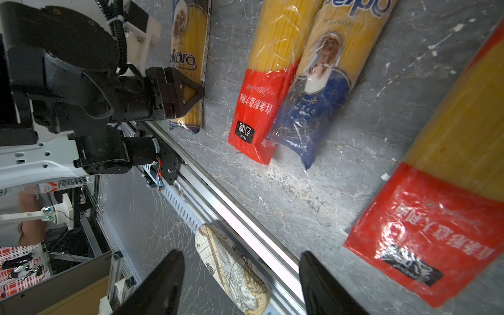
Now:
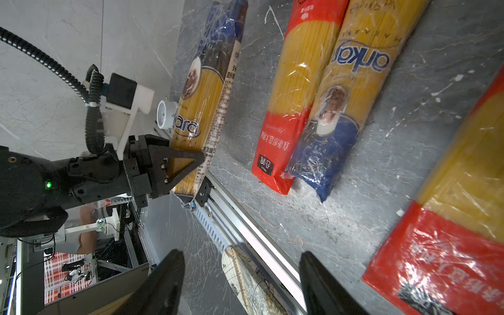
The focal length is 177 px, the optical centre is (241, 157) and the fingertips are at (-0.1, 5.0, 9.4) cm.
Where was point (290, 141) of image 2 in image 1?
[274, 102]
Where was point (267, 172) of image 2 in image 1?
[246, 140]
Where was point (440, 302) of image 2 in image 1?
[422, 259]
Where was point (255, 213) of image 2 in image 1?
[231, 188]
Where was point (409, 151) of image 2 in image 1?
[400, 112]
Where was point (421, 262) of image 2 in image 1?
[407, 223]
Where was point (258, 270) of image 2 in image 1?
[235, 246]
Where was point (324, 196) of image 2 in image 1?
[309, 163]
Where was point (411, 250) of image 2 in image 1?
[398, 212]
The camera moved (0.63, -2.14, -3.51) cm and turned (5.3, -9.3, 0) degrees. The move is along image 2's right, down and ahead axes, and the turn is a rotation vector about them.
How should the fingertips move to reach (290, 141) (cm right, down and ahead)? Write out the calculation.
In image 1: (274, 102)
Lens distortion: small, but non-square pixels can throw off triangulation
Estimated depth ~ 24.7 cm
Right of the camera = (x - centre x) * depth / focal length = (290 - 241) * 24.7 / 177 = 6.8 cm
Down from the camera = (y - centre y) * depth / focal length = (141 - 157) * 24.7 / 177 = -2.2 cm
From the fingertips = (right, down, depth) - fingertips = (6.8, -2.2, 24.7) - (-0.1, 5.0, 9.4) = (6.9, -7.2, 15.3) cm
Between the fingers? no
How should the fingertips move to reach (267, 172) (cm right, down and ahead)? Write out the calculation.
In image 1: (246, 140)
Lens distortion: small, but non-square pixels can throw off triangulation
Estimated depth ~ 27.5 cm
Right of the camera = (x - centre x) * depth / focal length = (267 - 241) * 27.5 / 177 = 4.0 cm
Down from the camera = (y - centre y) * depth / focal length = (172 - 157) * 27.5 / 177 = 2.3 cm
From the fingertips = (right, down, depth) - fingertips = (4.0, 2.3, 27.5) - (-0.1, 5.0, 9.4) = (4.1, -2.7, 18.1) cm
Between the fingers? no
